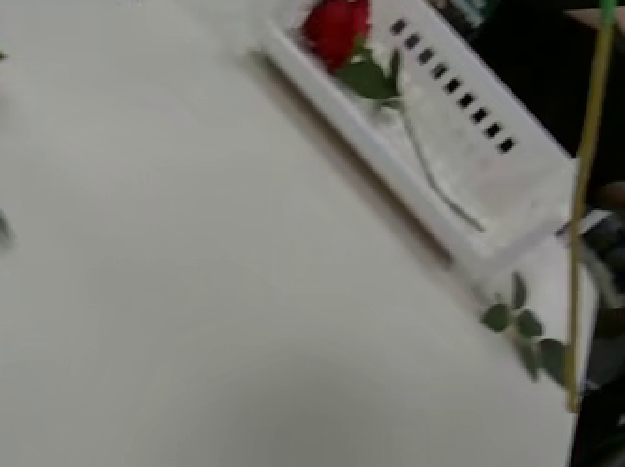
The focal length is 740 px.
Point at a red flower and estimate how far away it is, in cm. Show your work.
Position in the image: (331, 32)
Edge pixels: (318, 2), (355, 39)
Size in the image = √((355 - 318)² + (39 - 2)²) = 52 px
Actual size ≈ 5.8 cm
Distance = focal length × actual size / size in the image = 740 × 5.8 / 52 = 82.5 cm
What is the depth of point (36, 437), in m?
0.33
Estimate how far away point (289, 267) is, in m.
0.55
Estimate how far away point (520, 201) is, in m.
0.90
